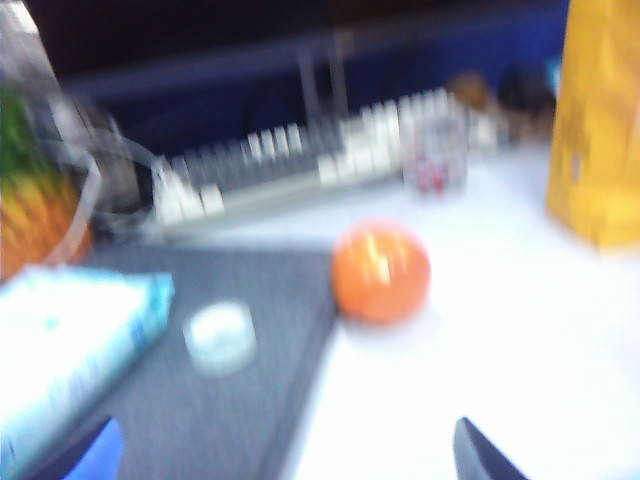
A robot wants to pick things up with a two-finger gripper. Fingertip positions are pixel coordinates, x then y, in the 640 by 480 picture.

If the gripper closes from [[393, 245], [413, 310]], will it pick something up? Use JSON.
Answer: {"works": true}

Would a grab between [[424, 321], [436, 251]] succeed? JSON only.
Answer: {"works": false, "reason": "slips"}

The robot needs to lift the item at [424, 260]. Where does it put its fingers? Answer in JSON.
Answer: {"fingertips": [[323, 282], [439, 266]]}

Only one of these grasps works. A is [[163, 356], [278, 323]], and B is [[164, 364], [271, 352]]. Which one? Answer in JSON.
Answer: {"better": "A", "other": "slips"}

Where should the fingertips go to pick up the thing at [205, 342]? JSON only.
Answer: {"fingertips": [[174, 357], [268, 321]]}

